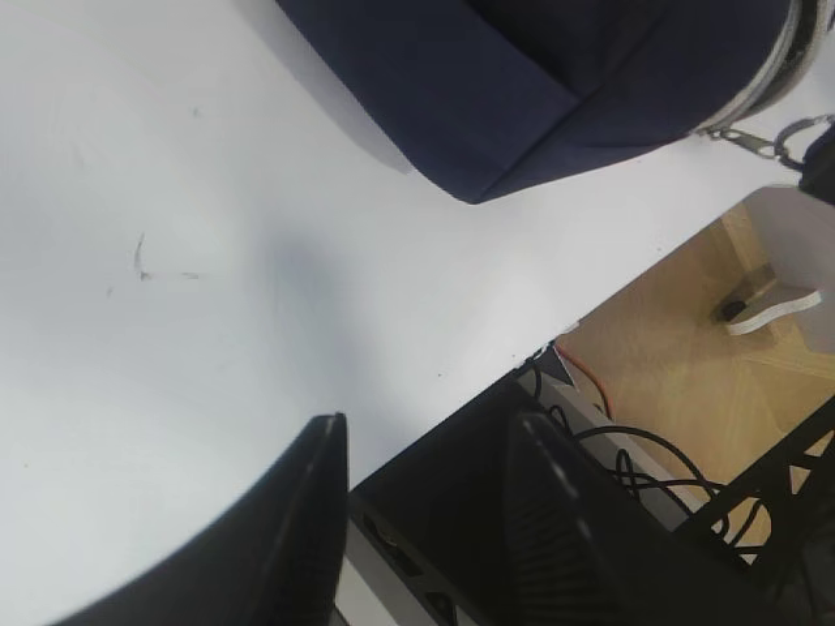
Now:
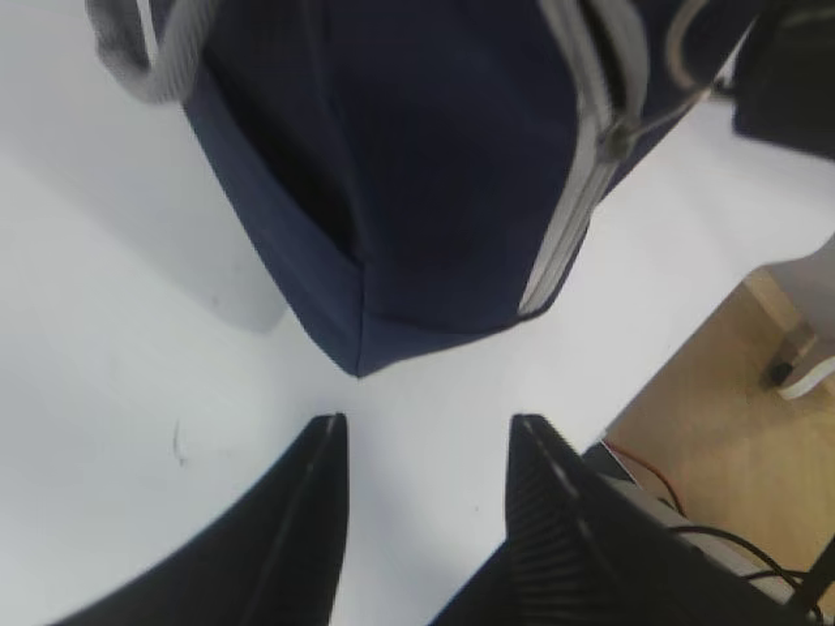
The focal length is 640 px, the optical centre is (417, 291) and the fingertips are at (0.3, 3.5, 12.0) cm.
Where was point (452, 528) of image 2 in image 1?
[411, 390]
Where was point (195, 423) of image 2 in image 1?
[161, 238]
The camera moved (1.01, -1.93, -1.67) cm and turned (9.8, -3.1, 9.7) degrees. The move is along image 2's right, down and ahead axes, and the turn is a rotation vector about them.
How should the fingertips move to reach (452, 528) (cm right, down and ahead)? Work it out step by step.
Match in image 1: (411, 390)
Lens distortion: small
Corrected for the turn = (411, 390) rotated by (-9.8, 3.1, -9.7) degrees = (473, 503)
Parallax in y = 503 - 528 = -25 px
Pixels from centre = 503 - 291 = 212 px
Depth = (focal length · move down - pixels from centre · move ahead) / parallax = (640 · (-1.93) - 212 · (-1.67)) / (-25) = (-1235.2 - (-354.04)) / (-25) = -881.16 / (-25) = 35.2 cm
Right of the camera = (x - centre x) · depth / focal length = (452 - 417) · 35.2 / 640 = 1.9 cm
Down from the camera = (y - centre y) · depth / focal length = (528 - 291) · 35.2 / 640 = 13.0 cm
From the fingertips = (right, down, depth) - fingertips = (1.9, 13.0, 35.2) - (0.3, 3.5, 12.0) = (1.6, 9.5, 23.2) cm
Between the fingers? no
